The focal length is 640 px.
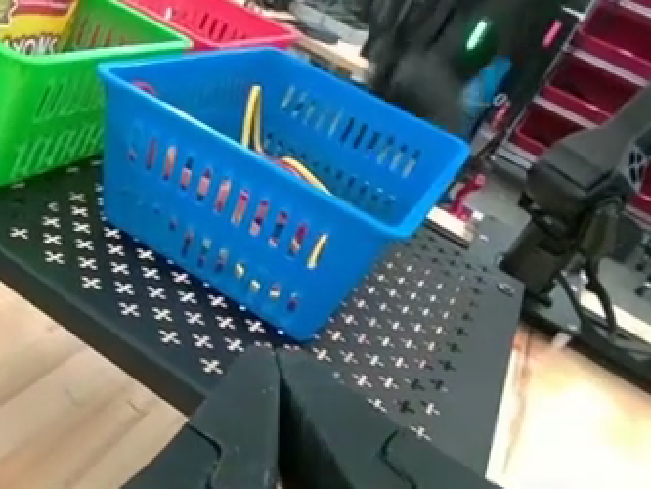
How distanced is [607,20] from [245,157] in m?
4.397

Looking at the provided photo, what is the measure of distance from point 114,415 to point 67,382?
3.3 centimetres

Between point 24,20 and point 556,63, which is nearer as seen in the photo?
point 24,20

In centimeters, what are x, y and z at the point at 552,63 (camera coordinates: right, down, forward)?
(129.2, -105.0, 400.4)

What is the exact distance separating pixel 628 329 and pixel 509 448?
1.172 feet

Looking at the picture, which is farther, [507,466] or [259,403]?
[507,466]

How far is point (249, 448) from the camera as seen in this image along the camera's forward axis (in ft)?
0.224

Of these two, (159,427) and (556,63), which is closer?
(159,427)

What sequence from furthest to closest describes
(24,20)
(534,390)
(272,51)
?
(534,390) → (272,51) → (24,20)

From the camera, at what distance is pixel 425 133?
1.038ft

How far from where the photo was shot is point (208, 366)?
18.8cm

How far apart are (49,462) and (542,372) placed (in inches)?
17.52

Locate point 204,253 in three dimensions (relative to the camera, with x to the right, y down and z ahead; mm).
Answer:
(-42, 3, 215)

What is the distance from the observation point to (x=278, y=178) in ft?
0.611

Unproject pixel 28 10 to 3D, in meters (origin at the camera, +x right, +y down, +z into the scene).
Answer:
(-0.117, -0.093, 0.237)

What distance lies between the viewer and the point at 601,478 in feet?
1.614

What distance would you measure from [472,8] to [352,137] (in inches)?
7.28

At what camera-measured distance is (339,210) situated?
0.183 m

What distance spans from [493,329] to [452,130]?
0.179 metres

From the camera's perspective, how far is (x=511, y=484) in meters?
0.438

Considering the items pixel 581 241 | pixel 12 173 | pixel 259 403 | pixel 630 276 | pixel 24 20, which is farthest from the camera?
pixel 630 276

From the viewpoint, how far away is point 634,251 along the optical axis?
391.5cm

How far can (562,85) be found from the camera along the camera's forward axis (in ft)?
13.694
